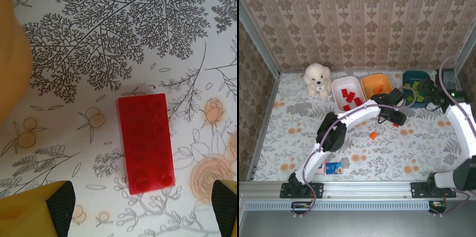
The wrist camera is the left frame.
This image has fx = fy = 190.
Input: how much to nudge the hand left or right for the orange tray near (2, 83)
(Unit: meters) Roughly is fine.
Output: left by 0.06
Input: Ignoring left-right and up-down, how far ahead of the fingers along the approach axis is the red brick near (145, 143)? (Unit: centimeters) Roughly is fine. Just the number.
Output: 4
